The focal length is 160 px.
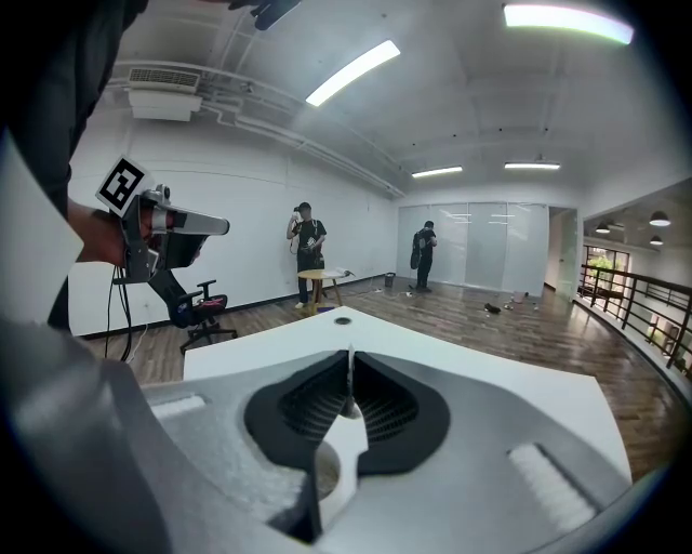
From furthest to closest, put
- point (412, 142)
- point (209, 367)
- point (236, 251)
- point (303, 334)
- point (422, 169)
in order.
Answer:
point (422, 169), point (412, 142), point (236, 251), point (303, 334), point (209, 367)

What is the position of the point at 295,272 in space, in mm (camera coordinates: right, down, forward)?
(-1015, -113, 2882)

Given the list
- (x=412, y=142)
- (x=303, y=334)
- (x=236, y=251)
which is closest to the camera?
(x=303, y=334)

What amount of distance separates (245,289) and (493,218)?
5466mm

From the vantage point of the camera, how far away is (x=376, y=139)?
10.151ft

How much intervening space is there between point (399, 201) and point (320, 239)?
3.613m

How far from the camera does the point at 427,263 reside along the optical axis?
134.89 inches

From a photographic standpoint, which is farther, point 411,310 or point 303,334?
point 411,310

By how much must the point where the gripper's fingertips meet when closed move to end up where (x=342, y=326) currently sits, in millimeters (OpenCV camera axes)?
(-25, 102, 415)

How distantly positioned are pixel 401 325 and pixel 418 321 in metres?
0.276

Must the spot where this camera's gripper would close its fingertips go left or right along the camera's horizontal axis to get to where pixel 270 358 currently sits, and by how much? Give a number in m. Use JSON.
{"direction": "left", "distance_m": 0.178}

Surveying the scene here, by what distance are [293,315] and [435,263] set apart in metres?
3.967

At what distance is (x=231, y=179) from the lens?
1.828 m

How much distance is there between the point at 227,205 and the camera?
6.145 feet

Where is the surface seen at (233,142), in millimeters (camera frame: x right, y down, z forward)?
(-1729, -1980, 1674)

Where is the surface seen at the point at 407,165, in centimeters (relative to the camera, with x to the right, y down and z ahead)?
(152.9, -315.2, 392.8)

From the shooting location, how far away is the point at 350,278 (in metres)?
4.038

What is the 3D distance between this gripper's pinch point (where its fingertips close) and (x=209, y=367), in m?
0.365

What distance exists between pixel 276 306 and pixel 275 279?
1.495 ft

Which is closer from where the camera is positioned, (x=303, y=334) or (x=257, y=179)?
(x=303, y=334)

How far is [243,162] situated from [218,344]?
273.4 cm

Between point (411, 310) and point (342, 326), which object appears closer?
point (342, 326)

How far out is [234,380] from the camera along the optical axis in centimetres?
22.2

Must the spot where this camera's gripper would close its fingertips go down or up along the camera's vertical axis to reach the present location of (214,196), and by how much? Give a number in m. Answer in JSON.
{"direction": "up", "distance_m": 1.167}

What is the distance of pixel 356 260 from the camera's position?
158.91 inches

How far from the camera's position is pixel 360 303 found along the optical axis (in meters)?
2.790

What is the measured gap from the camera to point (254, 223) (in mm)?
2213
